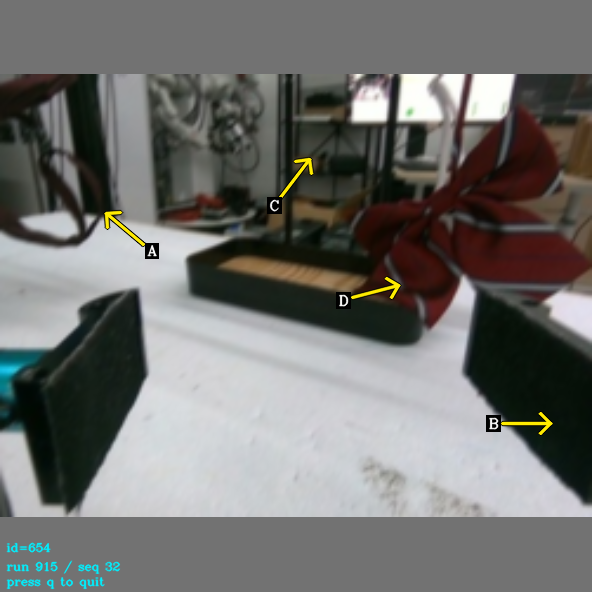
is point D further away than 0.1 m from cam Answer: Yes.
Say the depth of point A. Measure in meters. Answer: Approximately 1.38 m.
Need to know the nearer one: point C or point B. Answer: Point B.
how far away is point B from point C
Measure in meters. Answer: Approximately 3.19 m.
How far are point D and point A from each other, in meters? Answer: Approximately 1.36 m.
